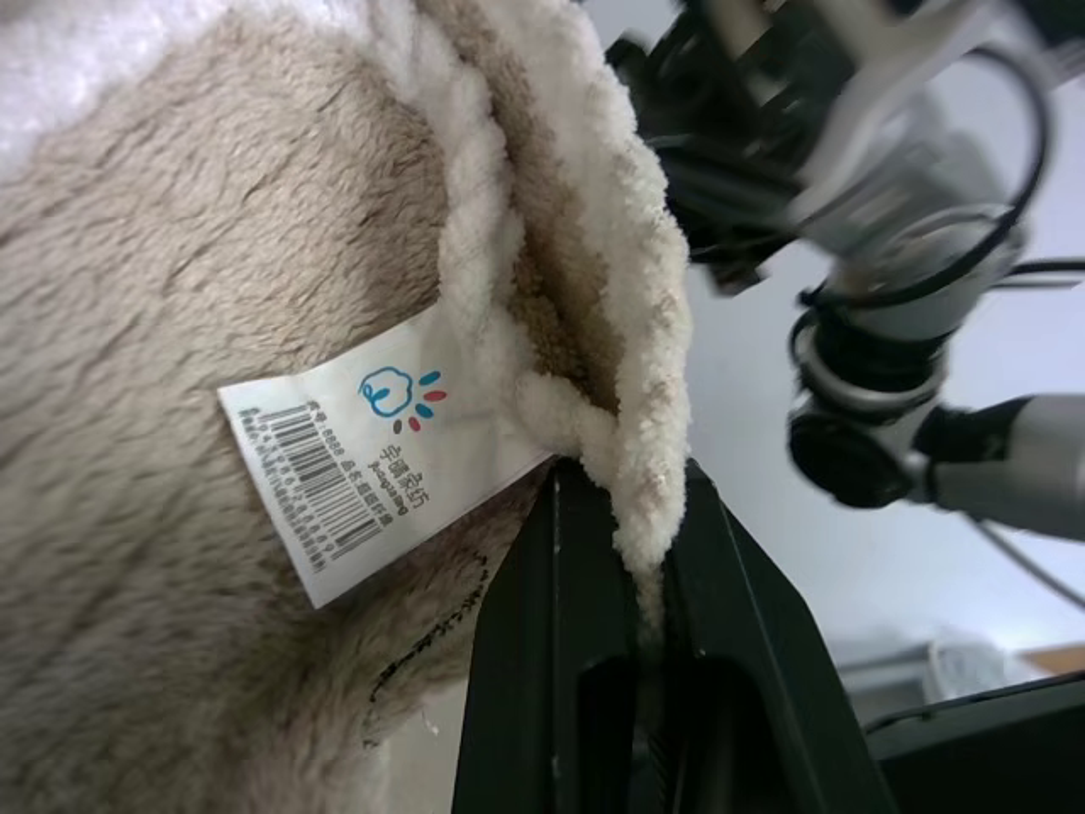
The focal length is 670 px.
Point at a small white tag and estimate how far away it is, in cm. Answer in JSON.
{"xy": [375, 448], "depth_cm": 10.2}
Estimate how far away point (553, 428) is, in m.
0.08
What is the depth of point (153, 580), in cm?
8.6
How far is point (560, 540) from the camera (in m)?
0.07
